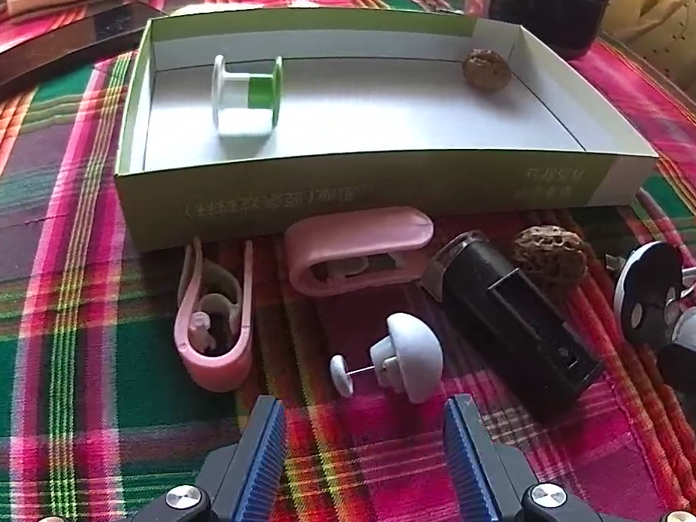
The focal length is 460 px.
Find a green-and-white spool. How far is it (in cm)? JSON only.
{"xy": [243, 98], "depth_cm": 18.5}
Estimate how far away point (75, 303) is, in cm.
13.8
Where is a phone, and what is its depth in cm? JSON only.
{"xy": [106, 34], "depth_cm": 24.1}
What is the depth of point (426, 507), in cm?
11.8
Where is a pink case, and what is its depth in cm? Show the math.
Location: (331, 251)
Edges: (287, 260), (430, 242)
Apparent size = sqrt((430 - 287)**2 + (260 - 242)**2) = 144 px
True size ~ 4.5 cm
Distance from the camera = focal length * true size / apparent size = 460 * 4.5 / 144 = 14.4 cm
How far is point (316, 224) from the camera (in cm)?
14.5
